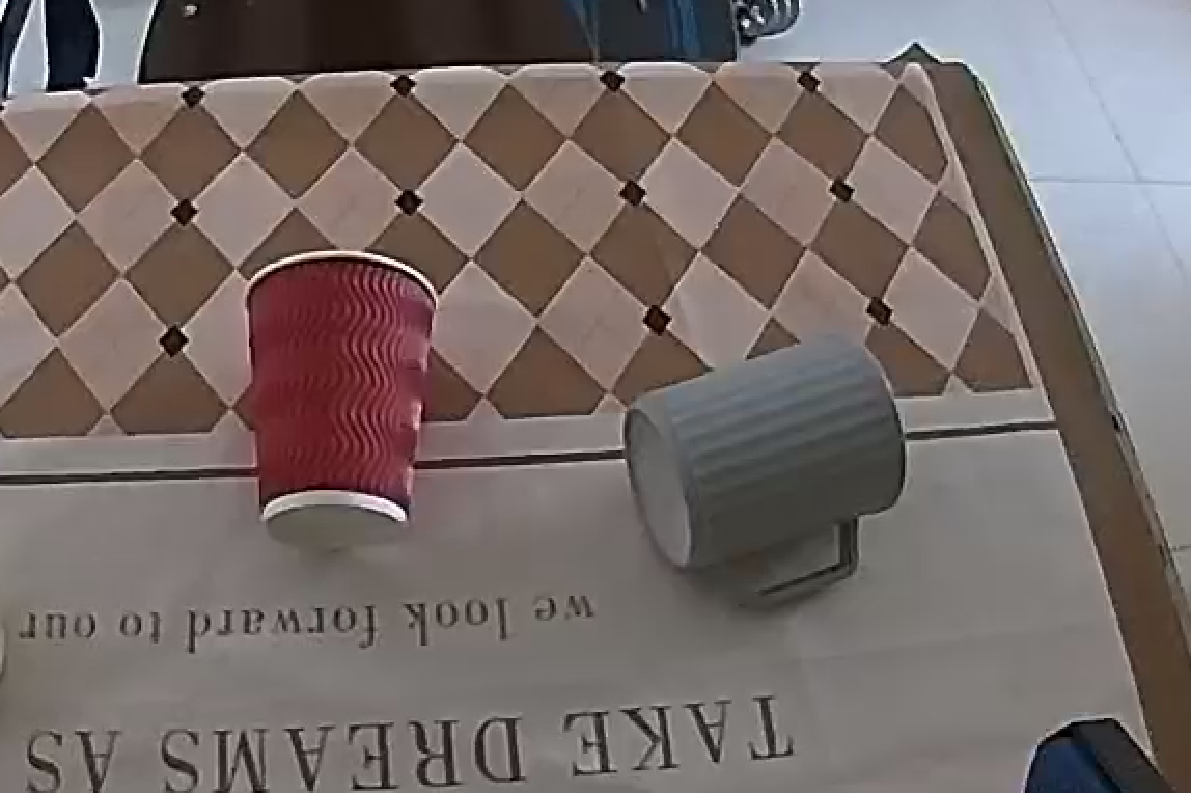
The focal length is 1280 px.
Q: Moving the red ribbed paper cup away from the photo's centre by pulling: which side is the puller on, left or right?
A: left
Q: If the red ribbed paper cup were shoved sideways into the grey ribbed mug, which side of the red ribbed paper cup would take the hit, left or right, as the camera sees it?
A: right
